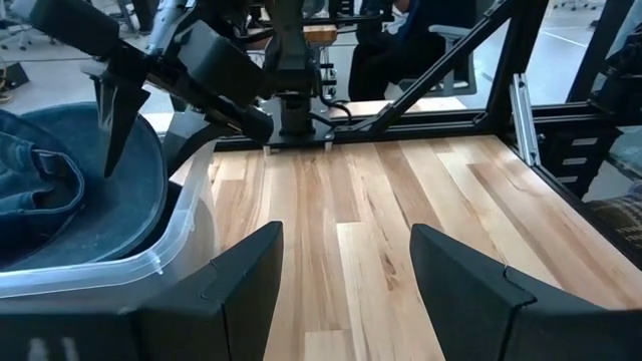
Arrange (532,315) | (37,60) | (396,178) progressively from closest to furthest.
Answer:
(532,315) < (396,178) < (37,60)

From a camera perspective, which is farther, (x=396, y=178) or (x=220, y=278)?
(x=396, y=178)

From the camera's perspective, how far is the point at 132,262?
184 mm

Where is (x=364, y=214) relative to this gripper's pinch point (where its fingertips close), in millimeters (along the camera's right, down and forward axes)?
(45, 22, 324)

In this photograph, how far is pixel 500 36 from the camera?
54.2 cm

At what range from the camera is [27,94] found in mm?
3006

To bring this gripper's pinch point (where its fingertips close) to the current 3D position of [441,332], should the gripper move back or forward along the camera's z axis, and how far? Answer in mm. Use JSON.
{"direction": "back", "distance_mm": 23}

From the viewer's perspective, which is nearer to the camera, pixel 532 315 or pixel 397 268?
pixel 532 315

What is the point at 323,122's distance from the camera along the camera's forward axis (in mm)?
594

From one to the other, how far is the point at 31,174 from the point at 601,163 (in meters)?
0.879

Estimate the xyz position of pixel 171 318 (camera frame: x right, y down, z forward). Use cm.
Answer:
(-1.9, 1.7, 4.0)

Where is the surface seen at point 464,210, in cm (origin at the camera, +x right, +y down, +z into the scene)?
(19.0, 3.6, 43.4)

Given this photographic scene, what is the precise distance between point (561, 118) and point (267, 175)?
1.796 ft

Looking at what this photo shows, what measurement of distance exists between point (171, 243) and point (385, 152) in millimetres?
421

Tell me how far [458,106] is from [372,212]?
37.8 cm

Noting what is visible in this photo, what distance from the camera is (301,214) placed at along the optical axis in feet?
1.436

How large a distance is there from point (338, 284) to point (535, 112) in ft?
1.751

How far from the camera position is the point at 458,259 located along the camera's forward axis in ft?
0.258

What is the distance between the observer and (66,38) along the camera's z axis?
18.3 cm

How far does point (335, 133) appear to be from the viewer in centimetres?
58.1

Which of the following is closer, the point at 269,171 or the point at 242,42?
the point at 242,42

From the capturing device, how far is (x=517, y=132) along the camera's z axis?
1.785 feet

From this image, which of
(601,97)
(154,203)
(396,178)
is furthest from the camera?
(601,97)

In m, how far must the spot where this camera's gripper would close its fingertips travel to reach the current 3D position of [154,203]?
0.198

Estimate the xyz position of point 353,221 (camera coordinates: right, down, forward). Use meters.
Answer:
(0.039, 0.049, 0.423)

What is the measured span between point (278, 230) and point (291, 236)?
1.023 feet

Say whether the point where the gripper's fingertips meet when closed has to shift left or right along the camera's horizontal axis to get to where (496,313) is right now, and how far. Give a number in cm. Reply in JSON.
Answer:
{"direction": "right", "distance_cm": 2.4}
